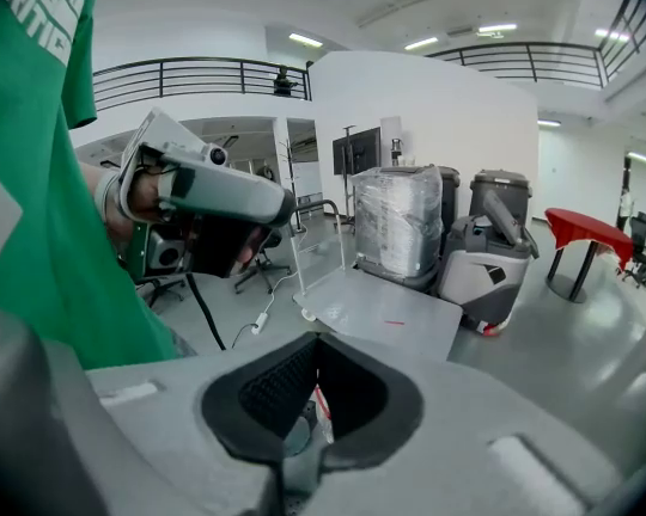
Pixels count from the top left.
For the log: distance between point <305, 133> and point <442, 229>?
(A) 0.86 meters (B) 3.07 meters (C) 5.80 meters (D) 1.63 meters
C
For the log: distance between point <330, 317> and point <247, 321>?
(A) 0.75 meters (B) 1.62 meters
A
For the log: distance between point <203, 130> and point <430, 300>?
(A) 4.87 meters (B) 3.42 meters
A
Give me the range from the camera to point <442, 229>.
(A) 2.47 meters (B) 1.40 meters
B
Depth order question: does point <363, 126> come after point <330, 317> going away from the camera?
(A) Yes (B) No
A
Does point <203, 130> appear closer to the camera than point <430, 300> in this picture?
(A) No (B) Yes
A
